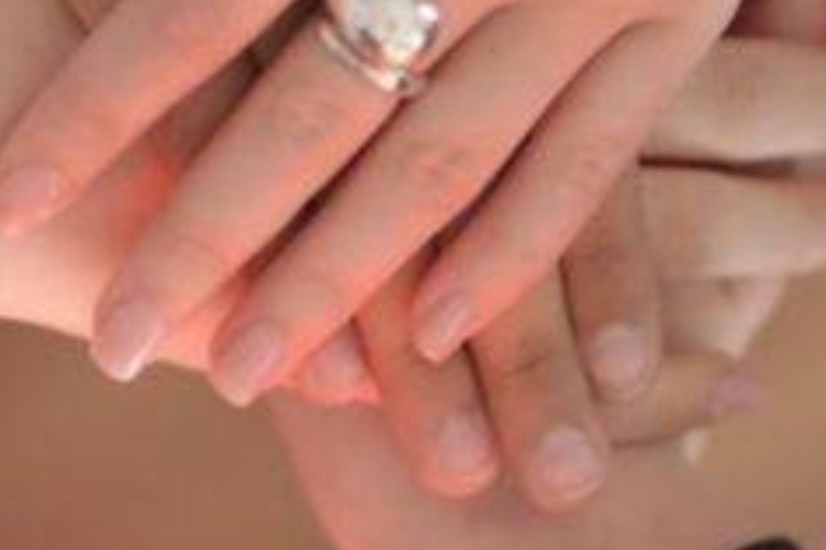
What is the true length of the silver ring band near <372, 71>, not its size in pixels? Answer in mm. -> ~18 millimetres
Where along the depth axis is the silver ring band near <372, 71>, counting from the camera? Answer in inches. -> ~21.2 inches
